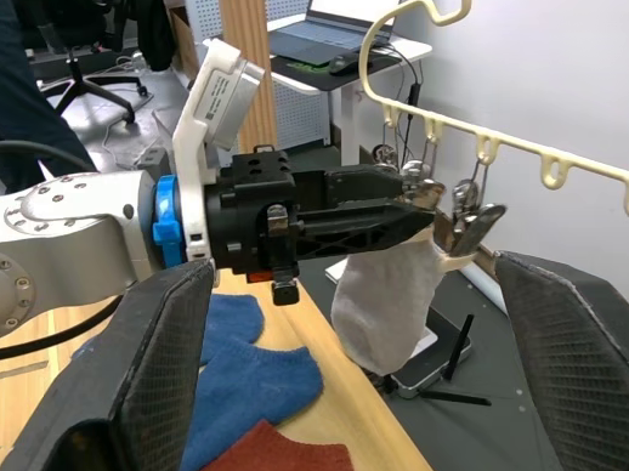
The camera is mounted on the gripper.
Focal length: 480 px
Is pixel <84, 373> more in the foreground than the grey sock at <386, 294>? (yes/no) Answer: Yes.
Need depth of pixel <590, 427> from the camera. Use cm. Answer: Maybe 7.2 centimeters.
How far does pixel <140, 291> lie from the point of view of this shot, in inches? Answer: About 3.3 inches.
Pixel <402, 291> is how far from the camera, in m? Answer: Depth: 0.304 meters.
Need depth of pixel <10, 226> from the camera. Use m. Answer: That's 0.204 meters.
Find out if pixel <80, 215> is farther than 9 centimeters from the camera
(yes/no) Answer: Yes.
